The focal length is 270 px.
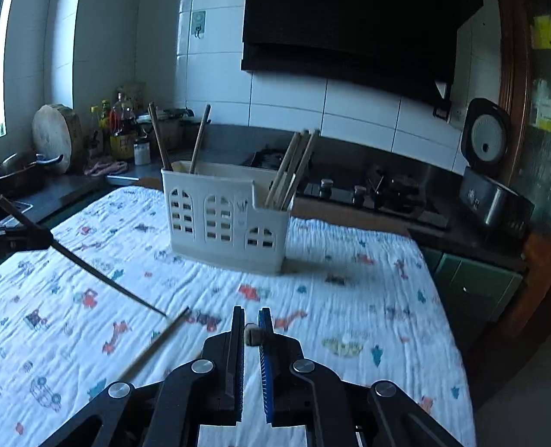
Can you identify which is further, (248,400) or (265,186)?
(265,186)

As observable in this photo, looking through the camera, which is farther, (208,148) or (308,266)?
(208,148)

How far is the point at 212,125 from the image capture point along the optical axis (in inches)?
46.37

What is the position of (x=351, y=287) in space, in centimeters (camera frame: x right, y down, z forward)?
(11.9, 9.7, 39.6)

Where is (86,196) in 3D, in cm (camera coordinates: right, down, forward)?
(-63.3, -10.9, 73.6)

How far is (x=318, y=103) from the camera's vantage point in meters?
1.08

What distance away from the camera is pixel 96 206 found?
0.55 m

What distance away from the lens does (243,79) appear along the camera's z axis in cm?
108.4

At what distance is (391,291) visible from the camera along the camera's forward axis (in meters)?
0.40

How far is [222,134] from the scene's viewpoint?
1.19m

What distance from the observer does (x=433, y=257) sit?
2.273 ft

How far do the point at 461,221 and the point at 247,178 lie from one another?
845 mm

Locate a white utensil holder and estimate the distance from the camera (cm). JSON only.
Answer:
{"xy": [227, 225], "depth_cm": 37.4}

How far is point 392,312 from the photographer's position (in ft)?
1.16

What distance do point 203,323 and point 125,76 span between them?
1.35 metres

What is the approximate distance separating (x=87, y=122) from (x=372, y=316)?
1.21 metres

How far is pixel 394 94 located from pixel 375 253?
0.85 meters

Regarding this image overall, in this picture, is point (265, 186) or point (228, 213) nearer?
point (228, 213)
